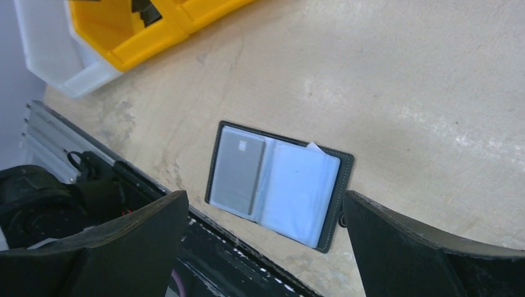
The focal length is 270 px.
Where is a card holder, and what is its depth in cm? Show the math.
Location: (278, 182)
Edges: (264, 226), (287, 138)
Size in the image = √((287 - 264)² + (226 - 138)²) = 91 px
Real size ≈ 9.8 cm
Depth = focal length · real size / size in the image = 270 · 9.8 / 91 = 29.1 cm
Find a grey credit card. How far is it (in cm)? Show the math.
Location: (241, 145)
Edges: (229, 208), (245, 131)
Size in the image = √((245 - 229)² + (208 - 131)²) = 79 px
Real size ≈ 9.1 cm
Depth = focal length · real size / size in the image = 270 · 9.1 / 79 = 31.1 cm
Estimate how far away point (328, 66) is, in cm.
26.2
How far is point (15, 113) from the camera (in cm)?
50.0
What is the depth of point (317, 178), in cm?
26.3
